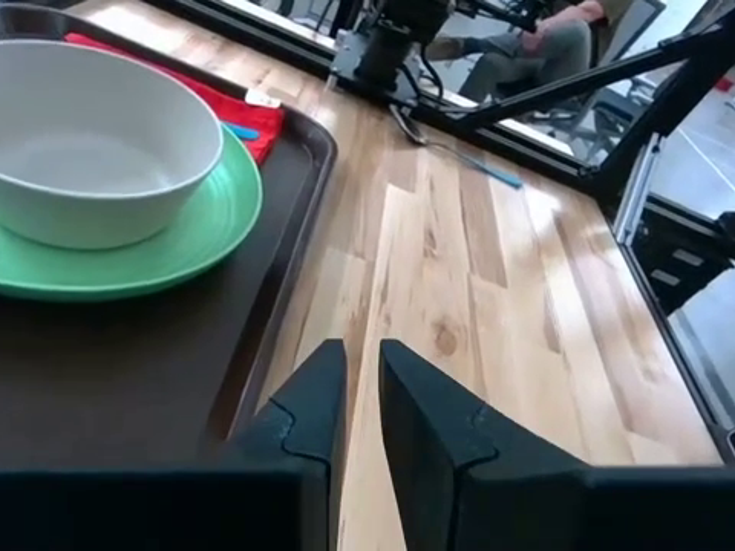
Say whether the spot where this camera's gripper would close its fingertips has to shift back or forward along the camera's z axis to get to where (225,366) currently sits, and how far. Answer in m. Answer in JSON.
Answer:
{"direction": "forward", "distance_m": 0.177}

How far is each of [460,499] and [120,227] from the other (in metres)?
0.274

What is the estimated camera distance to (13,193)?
23.9 cm

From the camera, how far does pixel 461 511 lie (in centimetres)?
6.2

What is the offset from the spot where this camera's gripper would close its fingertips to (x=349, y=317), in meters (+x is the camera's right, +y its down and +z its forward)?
(-0.014, 0.011, 0.258)

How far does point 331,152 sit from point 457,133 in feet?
0.934

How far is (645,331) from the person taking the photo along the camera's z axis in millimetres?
534

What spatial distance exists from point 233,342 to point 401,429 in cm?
23.4

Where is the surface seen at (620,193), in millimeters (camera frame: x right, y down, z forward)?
(355, -115, 732)

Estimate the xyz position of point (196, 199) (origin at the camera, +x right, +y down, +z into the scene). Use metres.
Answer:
(-0.129, -0.057, 0.364)

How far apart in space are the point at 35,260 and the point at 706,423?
1.770 feet

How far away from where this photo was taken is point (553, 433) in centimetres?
36.9

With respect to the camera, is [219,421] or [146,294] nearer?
[219,421]

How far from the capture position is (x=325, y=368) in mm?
89

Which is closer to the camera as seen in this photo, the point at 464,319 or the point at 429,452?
the point at 429,452

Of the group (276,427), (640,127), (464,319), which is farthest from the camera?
(640,127)

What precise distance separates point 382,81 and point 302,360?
0.485m

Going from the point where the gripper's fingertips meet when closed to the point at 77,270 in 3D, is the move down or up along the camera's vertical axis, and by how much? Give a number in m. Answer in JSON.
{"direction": "up", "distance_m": 0.023}

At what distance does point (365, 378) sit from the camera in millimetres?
331

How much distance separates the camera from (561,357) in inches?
17.29

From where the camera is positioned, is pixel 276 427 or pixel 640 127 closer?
pixel 276 427

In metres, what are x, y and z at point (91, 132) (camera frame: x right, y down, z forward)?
(-0.204, -0.106, 0.347)

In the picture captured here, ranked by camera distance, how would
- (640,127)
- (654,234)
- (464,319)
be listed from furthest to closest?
(654,234), (640,127), (464,319)

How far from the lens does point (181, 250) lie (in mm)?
323

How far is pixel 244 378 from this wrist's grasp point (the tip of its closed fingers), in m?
0.185

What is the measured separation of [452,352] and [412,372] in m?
0.307

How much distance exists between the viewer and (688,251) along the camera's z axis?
0.783 m
